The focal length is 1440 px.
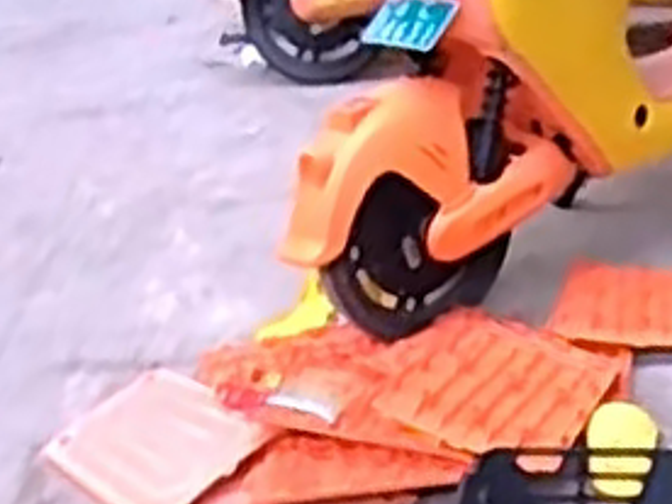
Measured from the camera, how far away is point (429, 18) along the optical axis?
8.230ft

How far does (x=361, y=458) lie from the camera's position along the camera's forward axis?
215.8 centimetres

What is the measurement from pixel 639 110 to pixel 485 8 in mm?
465

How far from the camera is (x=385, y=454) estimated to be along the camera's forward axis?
214.0 cm

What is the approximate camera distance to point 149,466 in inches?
89.17

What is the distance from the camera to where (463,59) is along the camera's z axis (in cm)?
251.6

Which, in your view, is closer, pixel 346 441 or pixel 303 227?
pixel 346 441

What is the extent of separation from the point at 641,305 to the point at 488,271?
0.34 metres

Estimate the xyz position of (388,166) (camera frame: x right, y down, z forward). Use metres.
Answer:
(0.089, -0.144, 2.475)

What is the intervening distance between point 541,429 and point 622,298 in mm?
581

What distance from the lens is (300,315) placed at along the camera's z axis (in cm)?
280.8

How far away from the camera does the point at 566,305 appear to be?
2.57 metres

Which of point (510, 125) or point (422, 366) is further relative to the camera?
point (510, 125)

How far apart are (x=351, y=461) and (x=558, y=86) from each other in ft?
2.98

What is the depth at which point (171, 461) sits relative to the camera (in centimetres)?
225.1

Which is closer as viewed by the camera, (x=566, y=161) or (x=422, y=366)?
(x=422, y=366)

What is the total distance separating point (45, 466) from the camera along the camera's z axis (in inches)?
93.64

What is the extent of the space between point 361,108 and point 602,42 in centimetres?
52.7

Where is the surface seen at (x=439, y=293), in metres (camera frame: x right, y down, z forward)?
(0.196, 0.079, 2.736)

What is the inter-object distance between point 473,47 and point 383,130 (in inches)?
8.67

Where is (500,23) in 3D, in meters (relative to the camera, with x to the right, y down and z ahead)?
(0.286, -0.396, 2.544)
